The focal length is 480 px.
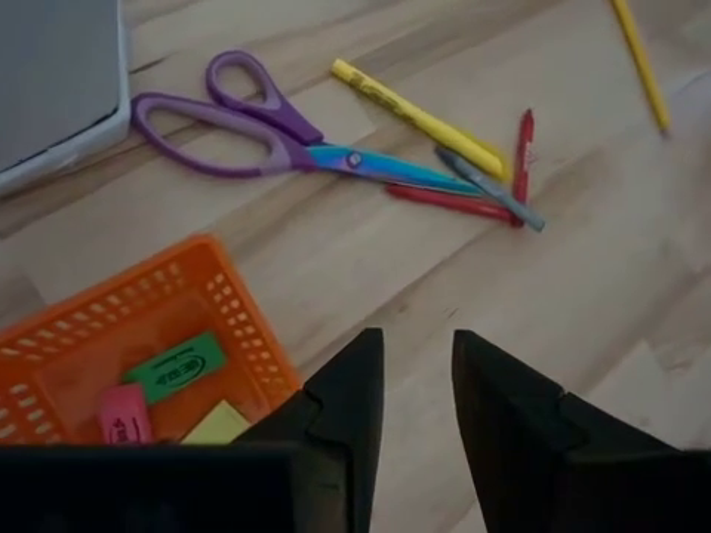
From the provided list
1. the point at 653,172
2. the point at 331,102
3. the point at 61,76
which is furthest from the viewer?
the point at 653,172

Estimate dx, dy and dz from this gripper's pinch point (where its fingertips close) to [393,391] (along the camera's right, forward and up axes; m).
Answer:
(0.007, 0.180, -0.056)

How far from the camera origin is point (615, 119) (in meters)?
0.368

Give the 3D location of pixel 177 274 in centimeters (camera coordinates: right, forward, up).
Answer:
(-8.4, 23.1, -0.4)

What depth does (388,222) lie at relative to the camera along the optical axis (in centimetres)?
29.9

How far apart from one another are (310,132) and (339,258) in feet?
0.248

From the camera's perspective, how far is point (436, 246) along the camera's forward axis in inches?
12.13

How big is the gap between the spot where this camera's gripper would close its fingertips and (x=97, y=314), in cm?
17.1

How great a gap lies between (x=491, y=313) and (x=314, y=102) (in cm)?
17.5

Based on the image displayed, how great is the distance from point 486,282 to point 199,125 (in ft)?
0.659

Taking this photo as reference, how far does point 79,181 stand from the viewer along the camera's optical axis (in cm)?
25.0

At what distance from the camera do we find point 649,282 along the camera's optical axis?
1.182ft

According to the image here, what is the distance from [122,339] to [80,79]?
12.2cm

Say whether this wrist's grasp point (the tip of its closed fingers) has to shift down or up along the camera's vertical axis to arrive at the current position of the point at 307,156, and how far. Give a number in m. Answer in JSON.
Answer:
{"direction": "up", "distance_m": 0.084}

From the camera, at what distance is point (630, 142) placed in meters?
0.370

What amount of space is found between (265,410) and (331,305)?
68mm

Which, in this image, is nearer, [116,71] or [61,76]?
[61,76]

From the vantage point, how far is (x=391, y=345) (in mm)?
291

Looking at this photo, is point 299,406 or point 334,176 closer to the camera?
point 299,406

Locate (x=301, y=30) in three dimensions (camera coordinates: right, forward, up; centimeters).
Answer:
(-3.3, 29.6, 14.5)

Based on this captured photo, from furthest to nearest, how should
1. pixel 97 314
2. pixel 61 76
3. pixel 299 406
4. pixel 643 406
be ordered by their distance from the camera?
pixel 643 406 → pixel 97 314 → pixel 61 76 → pixel 299 406

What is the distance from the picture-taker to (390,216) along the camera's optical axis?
300 millimetres

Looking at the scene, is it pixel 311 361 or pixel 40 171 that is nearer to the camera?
pixel 40 171

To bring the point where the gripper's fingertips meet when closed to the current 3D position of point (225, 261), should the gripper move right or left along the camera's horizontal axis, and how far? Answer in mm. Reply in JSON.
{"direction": "left", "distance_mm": 71}

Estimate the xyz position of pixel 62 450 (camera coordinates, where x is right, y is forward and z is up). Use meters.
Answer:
(-0.022, 0.037, -0.014)

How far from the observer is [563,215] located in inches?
13.47

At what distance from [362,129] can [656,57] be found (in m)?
0.281
